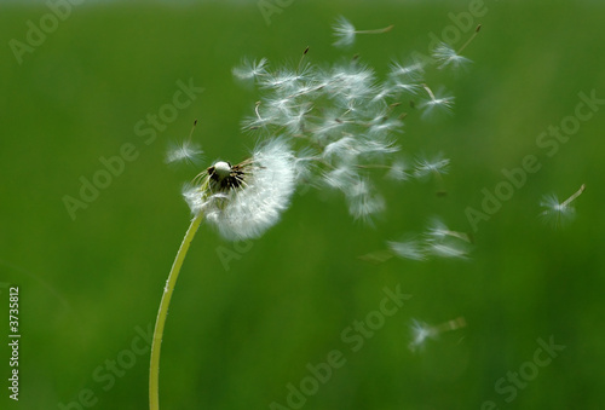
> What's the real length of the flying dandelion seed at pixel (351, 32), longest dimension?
16 mm
